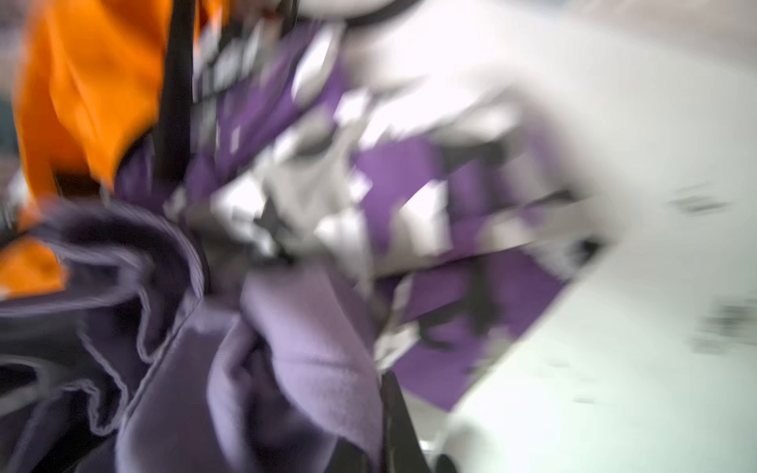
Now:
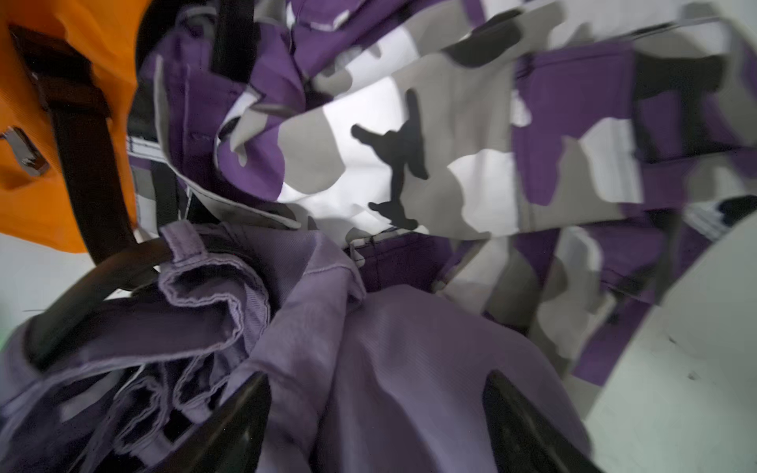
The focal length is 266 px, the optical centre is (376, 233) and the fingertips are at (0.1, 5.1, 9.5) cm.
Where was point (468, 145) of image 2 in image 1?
[325, 210]
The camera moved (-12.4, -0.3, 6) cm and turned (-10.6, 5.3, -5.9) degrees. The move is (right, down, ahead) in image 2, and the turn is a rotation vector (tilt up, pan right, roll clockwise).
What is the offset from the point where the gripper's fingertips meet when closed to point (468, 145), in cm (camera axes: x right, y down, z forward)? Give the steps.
Match in image 1: (325, 210)
Lens distortion: small
Without the rotation = (325, 210) rotated by (10.6, -5.3, 5.9) degrees = (302, 151)
Shift in x = 302 − 468 = -166 px
Pixels from centre = 302 − 376 = -74 px
Depth = (focal length × move right − pixels from centre × move ahead) ÷ shift = (266 × (-12.4) − (-74) × 6) ÷ (-166) = (-3298.4 − (-444)) ÷ (-166) = -2854.4 ÷ (-166) = 17.2 cm
Right of the camera ≈ 6.0 cm
Down from the camera ≈ -5.3 cm
Offset = (right, down, depth) − fingertips = (6.0, -5.3, 17.2) − (0.1, 5.1, 9.5) = (5.9, -10.4, 7.7) cm
Would the fingertips close on that exact spot? no
